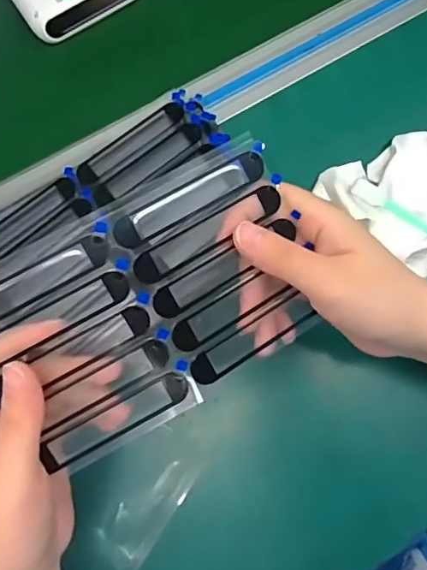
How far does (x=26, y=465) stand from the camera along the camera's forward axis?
23.2cm

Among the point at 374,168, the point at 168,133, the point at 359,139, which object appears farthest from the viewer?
the point at 359,139

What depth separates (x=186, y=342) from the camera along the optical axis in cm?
24.5

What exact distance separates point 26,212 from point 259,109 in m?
0.283

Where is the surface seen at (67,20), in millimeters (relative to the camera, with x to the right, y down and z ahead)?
(-112, -204, 367)

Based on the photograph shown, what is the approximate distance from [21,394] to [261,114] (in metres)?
0.379

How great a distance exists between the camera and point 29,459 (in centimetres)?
23.4

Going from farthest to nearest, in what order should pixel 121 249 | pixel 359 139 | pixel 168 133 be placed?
pixel 359 139 > pixel 168 133 > pixel 121 249

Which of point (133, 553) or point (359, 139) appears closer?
point (133, 553)

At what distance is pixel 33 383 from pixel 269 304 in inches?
4.58

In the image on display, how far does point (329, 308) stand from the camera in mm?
240

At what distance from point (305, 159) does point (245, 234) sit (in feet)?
0.994

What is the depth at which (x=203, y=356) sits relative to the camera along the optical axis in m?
0.251

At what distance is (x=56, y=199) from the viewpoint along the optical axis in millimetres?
315

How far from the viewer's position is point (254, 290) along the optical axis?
25.8 centimetres

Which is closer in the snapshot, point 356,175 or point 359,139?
point 356,175

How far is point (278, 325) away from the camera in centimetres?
26.9

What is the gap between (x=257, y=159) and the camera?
0.795 feet

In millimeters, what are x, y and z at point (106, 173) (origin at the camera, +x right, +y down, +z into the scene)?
(-68, -72, 316)

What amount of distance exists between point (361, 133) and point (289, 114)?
0.076 m

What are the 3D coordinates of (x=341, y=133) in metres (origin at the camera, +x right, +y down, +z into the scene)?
(0.128, -0.151, 0.477)

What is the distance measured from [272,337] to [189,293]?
63 mm
